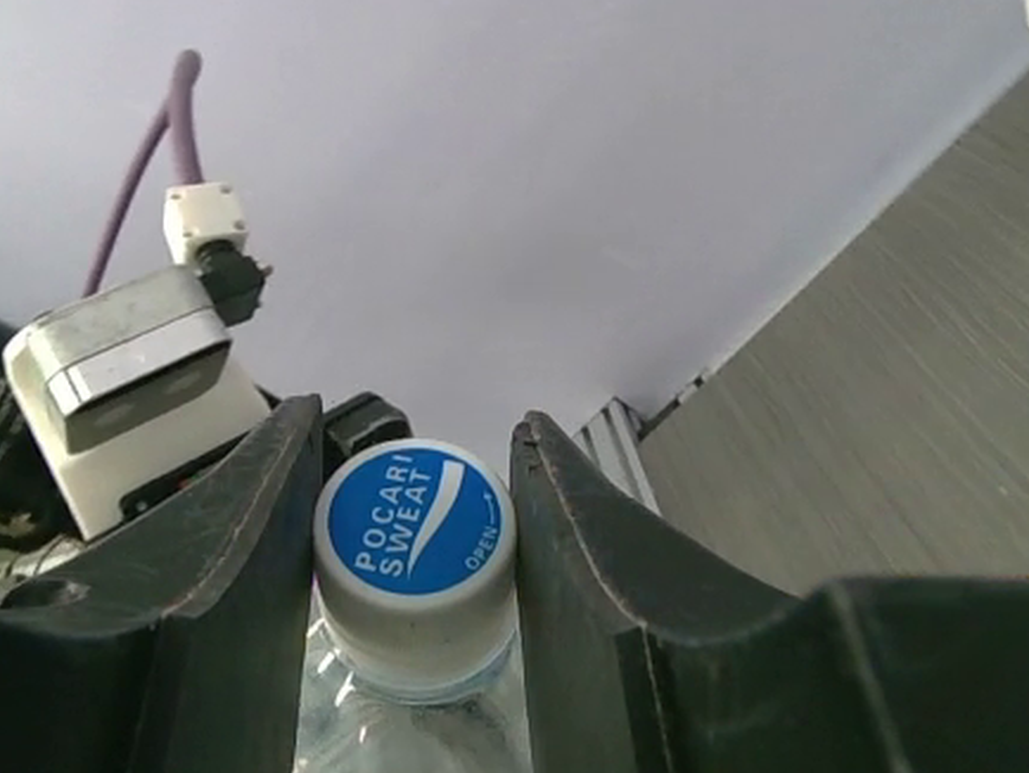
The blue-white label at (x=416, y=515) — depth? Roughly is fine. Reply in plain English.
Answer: The image puts the blue-white label at (x=416, y=515) at a depth of 13 centimetres.
